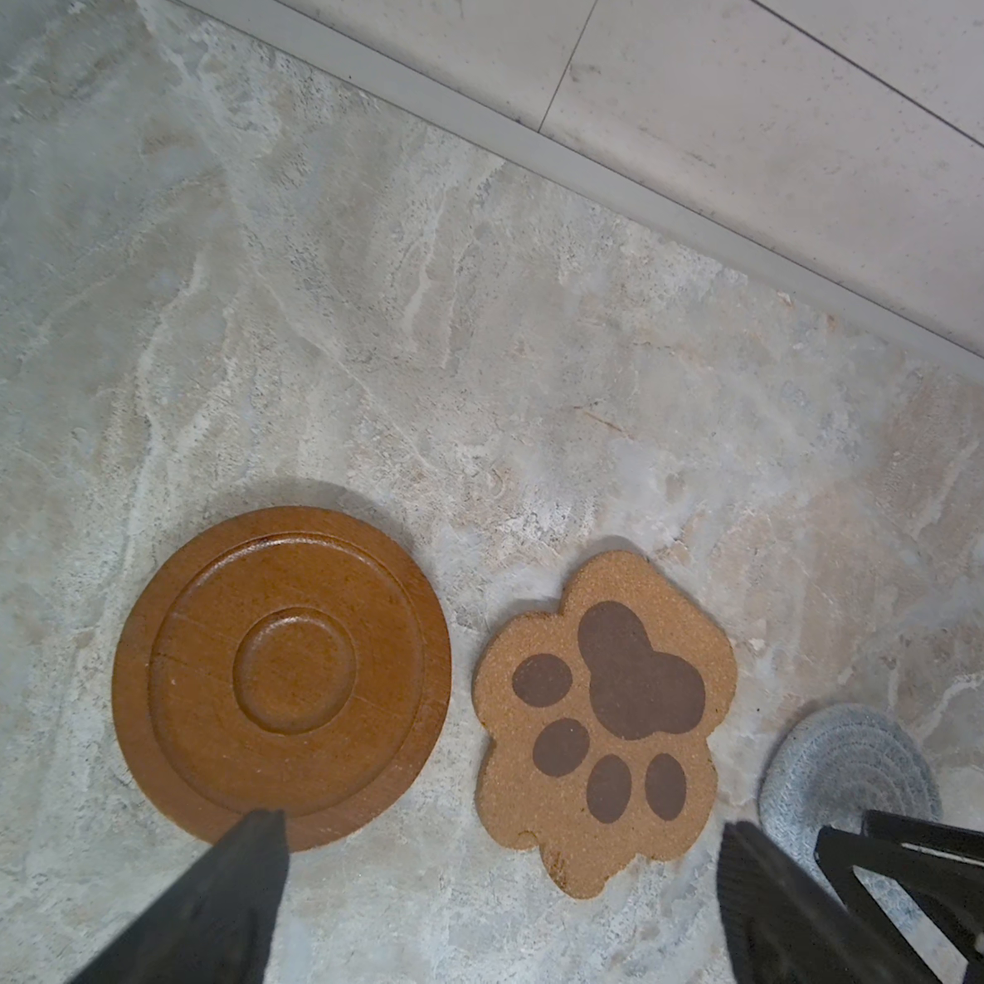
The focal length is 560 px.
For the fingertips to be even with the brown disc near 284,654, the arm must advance 9 centimeters.
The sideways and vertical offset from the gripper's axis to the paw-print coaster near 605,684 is 4 centimeters right and 8 centimeters down.
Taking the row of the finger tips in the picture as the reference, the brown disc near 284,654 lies above it.
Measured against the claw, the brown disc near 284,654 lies left.
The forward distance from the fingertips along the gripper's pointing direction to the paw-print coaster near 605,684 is 11 centimeters.
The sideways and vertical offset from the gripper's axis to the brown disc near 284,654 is 8 centimeters left and 4 centimeters down.
